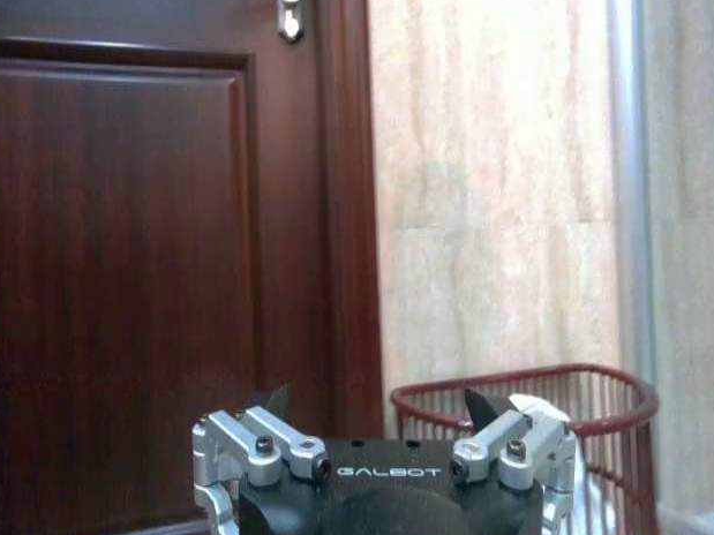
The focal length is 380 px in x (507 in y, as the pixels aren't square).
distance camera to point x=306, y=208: 69.9 cm
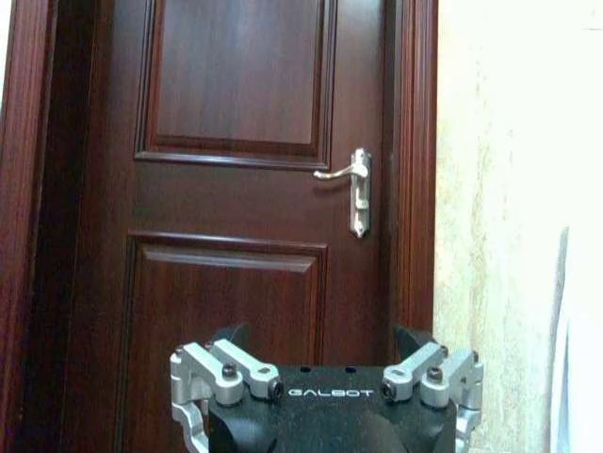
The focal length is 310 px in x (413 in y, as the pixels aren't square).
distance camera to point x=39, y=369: 59.7 cm
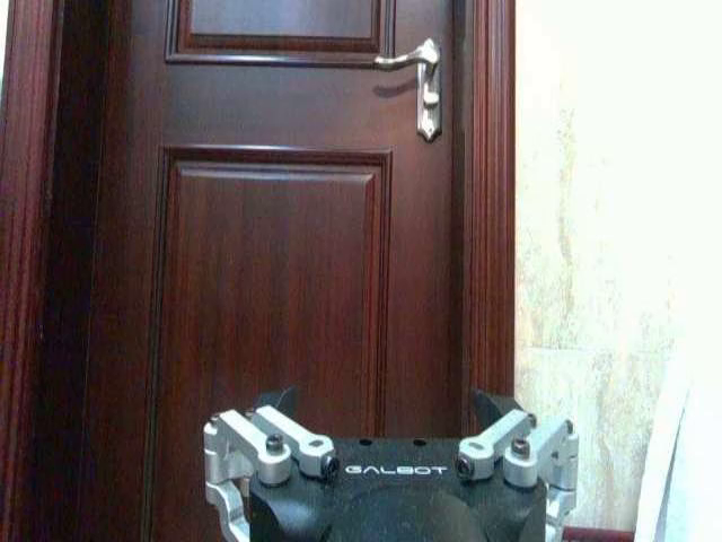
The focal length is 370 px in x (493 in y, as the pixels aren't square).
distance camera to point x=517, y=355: 56.7 cm
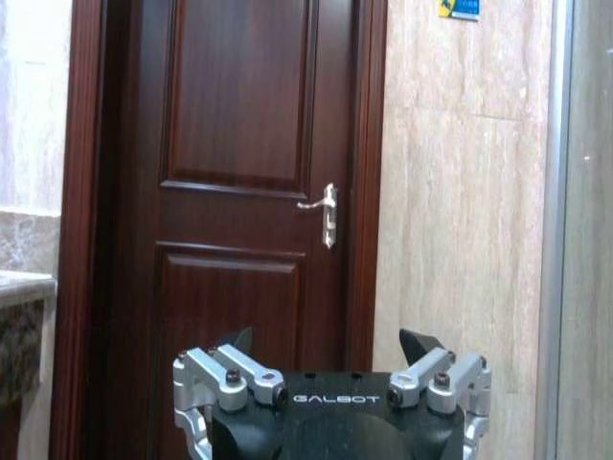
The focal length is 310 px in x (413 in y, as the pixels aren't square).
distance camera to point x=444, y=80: 89.3 cm
